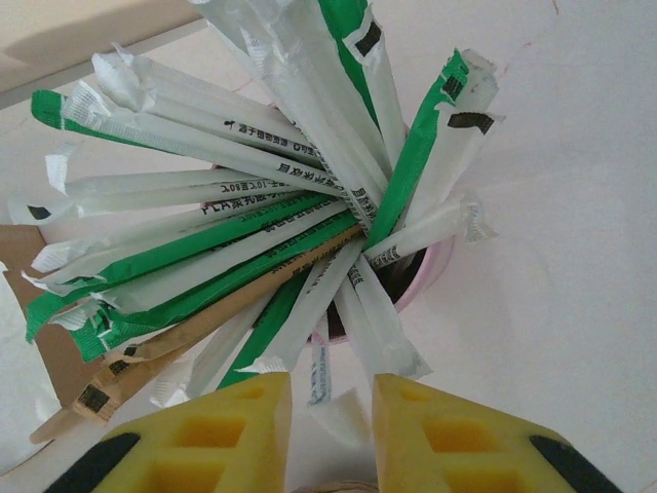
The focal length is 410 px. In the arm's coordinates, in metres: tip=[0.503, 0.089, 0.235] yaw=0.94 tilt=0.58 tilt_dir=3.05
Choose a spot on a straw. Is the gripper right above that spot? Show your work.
Straw: pixel (321, 382)
Where the gripper would land: (365, 357)
Error right in the image ≈ -0.014 m
Error up in the image ≈ -0.009 m
Image right, in the arm's axes = (cos(yaw), sin(yaw)) = (cos(0.94), sin(0.94)) = (0.590, 0.808)
Image up, in the arm's axes = (-sin(yaw), cos(yaw)) = (-0.808, 0.590)
Move = error right · image right + error up · image up = -0.014 · (0.590, 0.808) + (-0.009) · (-0.808, 0.590) = (-0.001, -0.017) m
Goal = tip + move = (0.503, 0.089) + (-0.001, -0.017) = (0.502, 0.072) m
Distance to move = √((-0.001)² + (-0.017)²) = 0.017 m
Lined up (within 0.02 m)? 0.017 < 0.02, so yes
